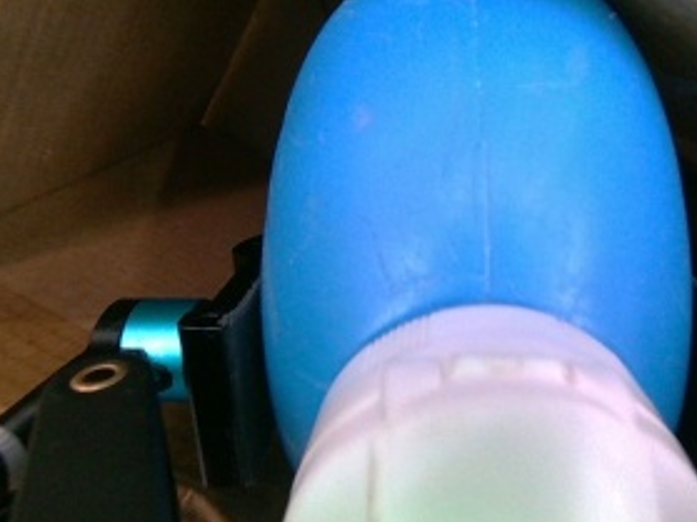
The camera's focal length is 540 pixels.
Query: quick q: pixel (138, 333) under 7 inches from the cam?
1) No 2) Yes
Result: 2
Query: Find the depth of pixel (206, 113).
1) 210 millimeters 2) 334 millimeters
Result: 1
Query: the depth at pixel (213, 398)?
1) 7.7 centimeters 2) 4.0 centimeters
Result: 1
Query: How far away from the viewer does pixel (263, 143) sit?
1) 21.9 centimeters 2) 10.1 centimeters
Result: 1
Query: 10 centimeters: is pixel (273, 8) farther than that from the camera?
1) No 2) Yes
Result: 2
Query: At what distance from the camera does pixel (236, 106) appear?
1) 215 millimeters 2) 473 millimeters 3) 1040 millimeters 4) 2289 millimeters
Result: 1
